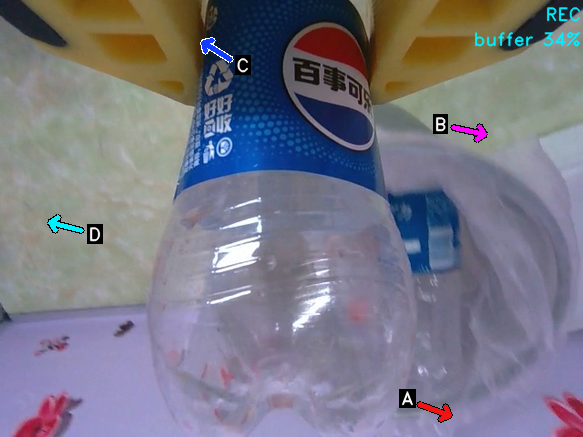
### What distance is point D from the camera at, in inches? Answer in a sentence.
I'd say 24.0 inches.

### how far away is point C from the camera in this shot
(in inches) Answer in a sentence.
Its depth is about 3.0 inches.

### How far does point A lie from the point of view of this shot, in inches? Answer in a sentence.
It's 12.2 inches away.

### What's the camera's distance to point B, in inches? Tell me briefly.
Around 18.4 inches.

